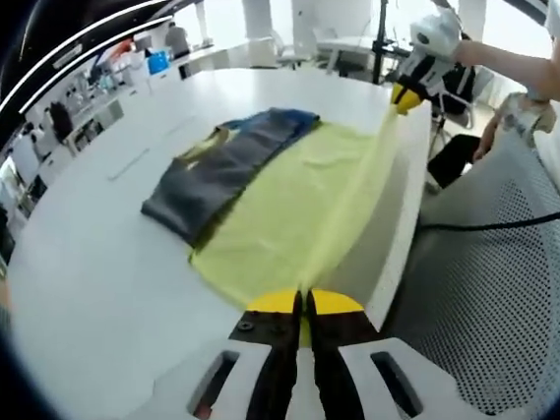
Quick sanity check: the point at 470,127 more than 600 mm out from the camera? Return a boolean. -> true
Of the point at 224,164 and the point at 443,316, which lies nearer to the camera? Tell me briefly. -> Closer: the point at 443,316
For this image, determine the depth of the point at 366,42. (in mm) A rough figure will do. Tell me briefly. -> The camera is 1666 mm from the point at 366,42.
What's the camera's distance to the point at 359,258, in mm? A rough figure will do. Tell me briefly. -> I'd estimate 212 mm.
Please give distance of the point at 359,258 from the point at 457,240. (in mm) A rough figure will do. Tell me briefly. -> About 108 mm, straight-line.
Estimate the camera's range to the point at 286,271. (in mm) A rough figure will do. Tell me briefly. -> The point at 286,271 sits about 217 mm away.
